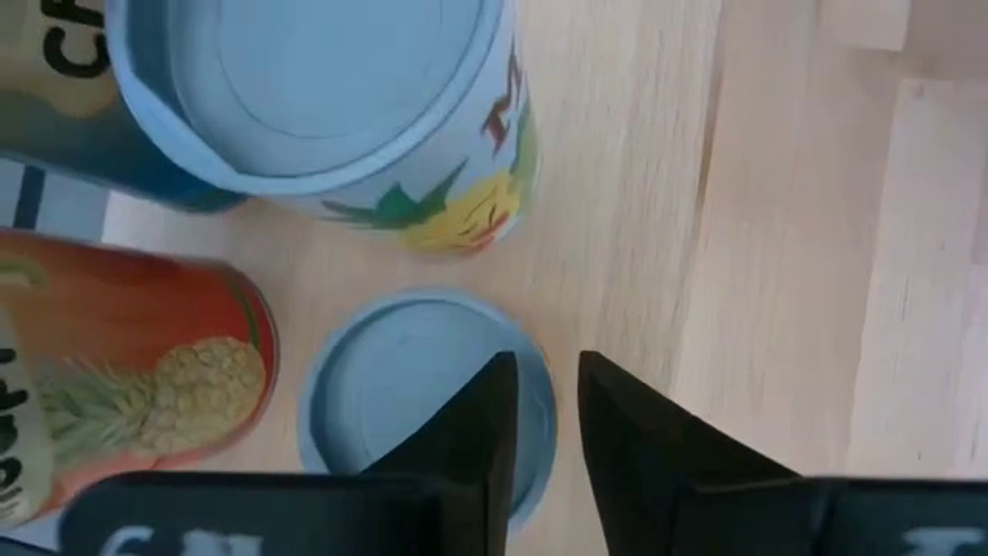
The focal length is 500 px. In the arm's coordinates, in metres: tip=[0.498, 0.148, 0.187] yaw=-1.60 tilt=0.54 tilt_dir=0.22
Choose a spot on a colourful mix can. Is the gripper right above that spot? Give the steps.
Colourful mix can: pixel (309, 94)
Going straight down, the gripper lands at: (549, 371)
Offset right in the picture ≈ -0.030 m
Offset up in the picture ≈ 0.039 m
Picture right, in the arm's axes = (cos(yaw), sin(yaw)) = (cos(-1.60), sin(-1.60)) = (-0.029, -1.000)
Picture up, in the arm's axes = (-sin(yaw), cos(yaw)) = (1.000, -0.029)
Move = offset right · picture right + offset up · picture up = -0.030 · (-0.029, -1.000) + 0.039 · (1.000, -0.029) = (0.040, 0.029) m
Goal = tip + move = (0.498, 0.148) + (0.040, 0.029) = (0.538, 0.177) m
Length of the move = √(0.040² + 0.029²) = 0.049 m
Lined up (within 0.02 m)? 0.049 ≥ 0.02, so no
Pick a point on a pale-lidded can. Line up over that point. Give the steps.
Pale-lidded can: pixel (394, 394)
Going straight down, the gripper lands at: (549, 371)
Offset right in the picture ≈ -0.043 m
Offset up in the picture ≈ -0.007 m
Picture right, in the arm's axes = (cos(yaw), sin(yaw)) = (cos(-1.60), sin(-1.60)) = (-0.029, -1.000)
Picture up, in the arm's axes = (-sin(yaw), cos(yaw)) = (1.000, -0.029)
Move = offset right · picture right + offset up · picture up = -0.043 · (-0.029, -1.000) + (-0.007) · (1.000, -0.029) = (-0.006, 0.043) m
Goal = tip + move = (0.498, 0.148) + (-0.006, 0.043) = (0.492, 0.191) m
Length of the move = √((-0.006)² + 0.043²) = 0.043 m
Lined up already (within 0.02 m)? 0.043 ≥ 0.02, so no
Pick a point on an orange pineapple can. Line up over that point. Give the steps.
Orange pineapple can: pixel (125, 388)
Going straight down, the gripper lands at: (549, 371)
Offset right in the picture ≈ -0.090 m
Offset up in the picture ≈ -0.005 m
Picture right, in the arm's axes = (cos(yaw), sin(yaw)) = (cos(-1.60), sin(-1.60)) = (-0.029, -1.000)
Picture up, in the arm's axes = (-sin(yaw), cos(yaw)) = (1.000, -0.029)
Move = offset right · picture right + offset up · picture up = -0.090 · (-0.029, -1.000) + (-0.005) · (1.000, -0.029) = (-0.002, 0.090) m
Goal = tip + move = (0.498, 0.148) + (-0.002, 0.090) = (0.496, 0.238) m
Length of the move = √((-0.002)² + 0.090²) = 0.090 m
Lined up already (within 0.02 m)? 0.090 ≥ 0.02, so no
